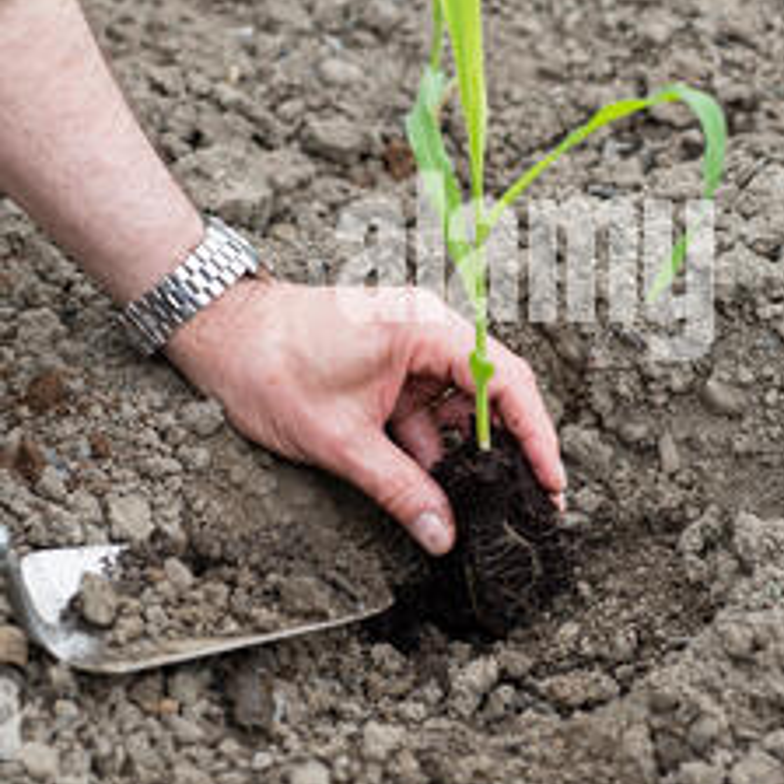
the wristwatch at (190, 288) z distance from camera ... 101.3 centimetres
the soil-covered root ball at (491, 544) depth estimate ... 100.4 centimetres
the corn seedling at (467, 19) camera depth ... 94.3 centimetres
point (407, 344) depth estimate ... 99.5 centimetres
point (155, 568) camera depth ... 98.7 centimetres
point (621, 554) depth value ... 104.9 centimetres
